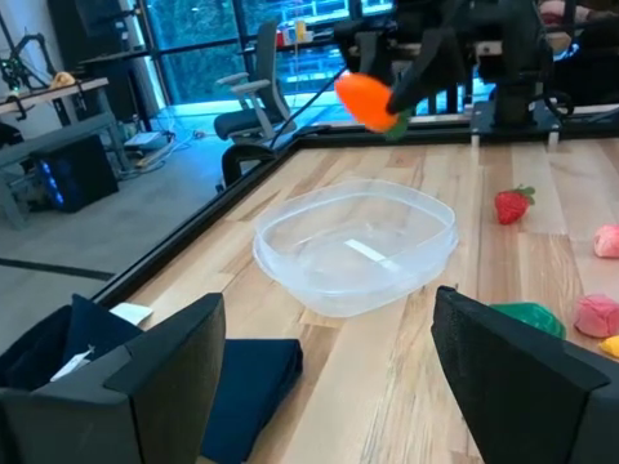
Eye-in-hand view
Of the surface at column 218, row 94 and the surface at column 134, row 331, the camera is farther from the surface at column 218, row 94.
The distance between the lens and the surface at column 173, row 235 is 49.9 centimetres.
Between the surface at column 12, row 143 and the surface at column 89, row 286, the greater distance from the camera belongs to the surface at column 12, row 143.
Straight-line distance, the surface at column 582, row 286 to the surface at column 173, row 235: 41.5 centimetres.
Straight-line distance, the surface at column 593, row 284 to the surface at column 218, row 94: 490.9 centimetres.
